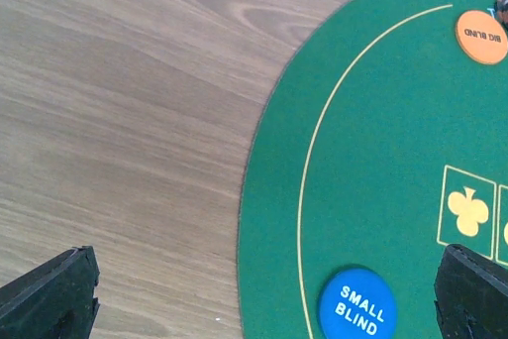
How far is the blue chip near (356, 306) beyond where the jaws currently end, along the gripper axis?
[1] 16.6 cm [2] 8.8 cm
2
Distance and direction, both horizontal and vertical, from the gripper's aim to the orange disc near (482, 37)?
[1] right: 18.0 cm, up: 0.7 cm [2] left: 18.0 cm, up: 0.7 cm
1
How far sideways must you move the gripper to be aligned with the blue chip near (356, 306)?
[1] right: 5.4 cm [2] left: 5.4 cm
1
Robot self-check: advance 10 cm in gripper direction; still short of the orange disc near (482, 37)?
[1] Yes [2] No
1
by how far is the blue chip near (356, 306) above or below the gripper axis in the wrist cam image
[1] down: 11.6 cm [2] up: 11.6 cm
1
